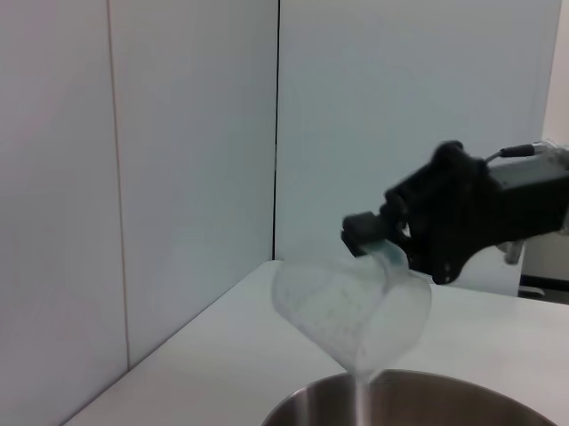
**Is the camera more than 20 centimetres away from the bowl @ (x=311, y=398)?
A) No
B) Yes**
B)

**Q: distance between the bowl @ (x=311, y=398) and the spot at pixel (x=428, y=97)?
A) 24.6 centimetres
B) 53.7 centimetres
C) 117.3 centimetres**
B)

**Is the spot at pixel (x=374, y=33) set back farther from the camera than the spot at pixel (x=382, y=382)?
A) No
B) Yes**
B)

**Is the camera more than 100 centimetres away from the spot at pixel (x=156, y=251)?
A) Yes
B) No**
B)

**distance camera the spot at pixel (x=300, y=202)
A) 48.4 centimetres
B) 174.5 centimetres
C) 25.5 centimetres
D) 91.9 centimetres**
D)

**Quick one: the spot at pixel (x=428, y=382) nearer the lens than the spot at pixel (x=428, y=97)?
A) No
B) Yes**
B)

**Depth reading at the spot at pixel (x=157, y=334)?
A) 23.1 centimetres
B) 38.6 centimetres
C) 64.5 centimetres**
C)

